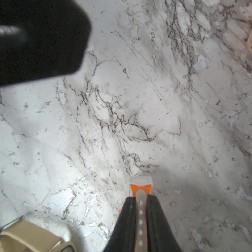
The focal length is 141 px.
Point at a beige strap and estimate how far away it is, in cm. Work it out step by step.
Pixel: (32, 237)
Endpoints: (0, 235), (55, 235)
Apparent size = 55 - 0 = 55 px
True size ≈ 4.4 cm
Distance from the camera = focal length · true size / apparent size = 141 · 4.4 / 55 = 11.3 cm
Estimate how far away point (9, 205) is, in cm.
13.3
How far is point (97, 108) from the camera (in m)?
0.145
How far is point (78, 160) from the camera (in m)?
0.137
